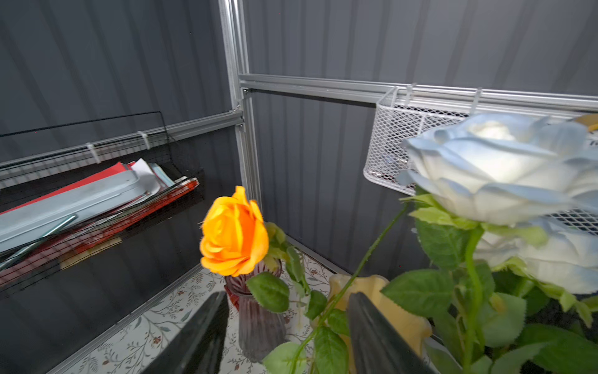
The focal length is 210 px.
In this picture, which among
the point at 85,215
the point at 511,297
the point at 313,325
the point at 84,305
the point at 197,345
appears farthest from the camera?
the point at 84,305

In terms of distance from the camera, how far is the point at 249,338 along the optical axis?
387 mm

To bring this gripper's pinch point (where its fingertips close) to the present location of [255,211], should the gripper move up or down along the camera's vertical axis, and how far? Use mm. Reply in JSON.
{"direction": "up", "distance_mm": 28}

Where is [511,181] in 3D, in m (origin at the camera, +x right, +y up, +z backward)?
(0.105, 0.001, -0.099)

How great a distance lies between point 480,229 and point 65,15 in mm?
589

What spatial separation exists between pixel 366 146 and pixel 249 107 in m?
0.359

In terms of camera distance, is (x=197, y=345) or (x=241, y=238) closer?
(x=197, y=345)

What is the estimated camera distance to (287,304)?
241 mm

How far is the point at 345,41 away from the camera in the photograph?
15.22 inches

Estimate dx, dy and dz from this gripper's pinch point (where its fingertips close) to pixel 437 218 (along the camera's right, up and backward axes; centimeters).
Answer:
(8.9, 3.1, -3.1)

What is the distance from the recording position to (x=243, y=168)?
0.702 meters

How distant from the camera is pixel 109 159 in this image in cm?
42.1

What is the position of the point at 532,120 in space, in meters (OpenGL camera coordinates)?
(0.129, 0.031, -0.111)

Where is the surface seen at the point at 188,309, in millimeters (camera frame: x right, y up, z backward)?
(-253, -294, -523)

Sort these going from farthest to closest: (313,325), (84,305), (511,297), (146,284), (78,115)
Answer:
(146,284) > (84,305) > (78,115) > (313,325) > (511,297)

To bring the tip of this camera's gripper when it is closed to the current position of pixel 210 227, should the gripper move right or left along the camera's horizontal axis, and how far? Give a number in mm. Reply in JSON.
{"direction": "left", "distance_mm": 73}

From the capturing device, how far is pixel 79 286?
1.511 feet

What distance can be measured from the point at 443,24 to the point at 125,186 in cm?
52.3

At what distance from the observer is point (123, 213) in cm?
32.9

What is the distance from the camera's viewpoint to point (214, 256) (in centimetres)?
18.1

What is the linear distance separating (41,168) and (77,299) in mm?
294

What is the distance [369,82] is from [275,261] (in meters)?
0.336

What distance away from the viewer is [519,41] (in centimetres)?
25.3

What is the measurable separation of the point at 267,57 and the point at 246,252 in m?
0.486

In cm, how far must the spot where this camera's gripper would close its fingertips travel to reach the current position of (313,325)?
22.5

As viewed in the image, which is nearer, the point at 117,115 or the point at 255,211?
the point at 255,211

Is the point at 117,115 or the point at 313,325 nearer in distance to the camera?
the point at 313,325
